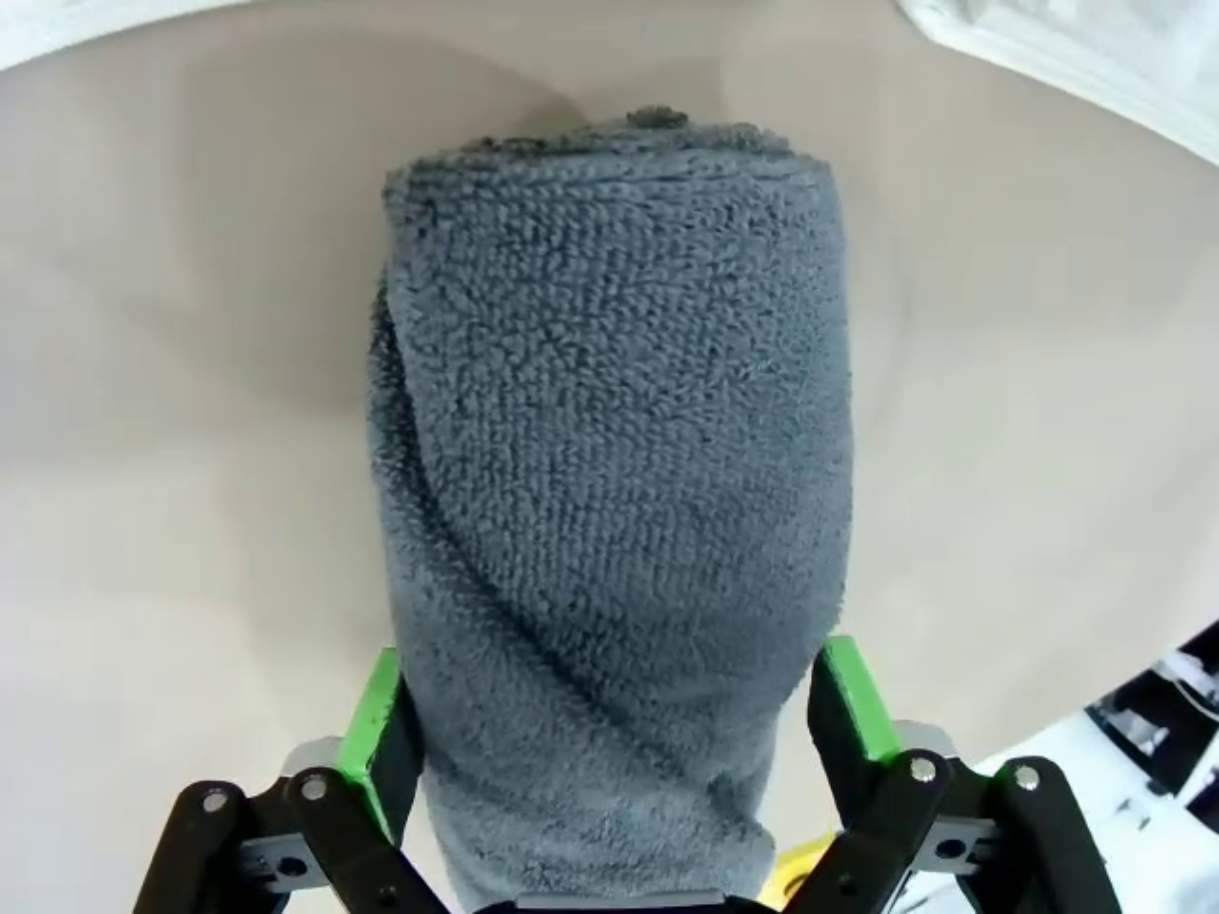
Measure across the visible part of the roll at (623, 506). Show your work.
True size ≈ 7.5 cm
Edges: (381, 516), (851, 497)
Size in pixels = sqrt((851 - 381)^2 + (516 - 497)^2) = 470 px
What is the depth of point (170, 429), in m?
0.140
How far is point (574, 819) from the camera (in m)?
0.114
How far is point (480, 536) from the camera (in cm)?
9.4
